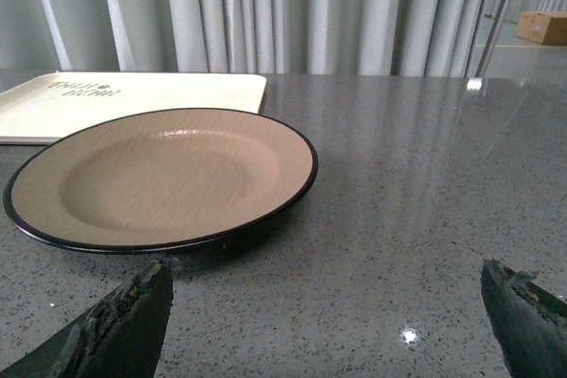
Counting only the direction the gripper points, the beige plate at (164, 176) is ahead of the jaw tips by 21.5 cm.
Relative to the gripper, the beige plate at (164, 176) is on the left.
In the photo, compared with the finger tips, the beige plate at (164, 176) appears higher.
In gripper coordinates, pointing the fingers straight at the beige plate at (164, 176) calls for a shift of 11.6 cm to the left and 9.0 cm down.
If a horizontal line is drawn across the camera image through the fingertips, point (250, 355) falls below it.
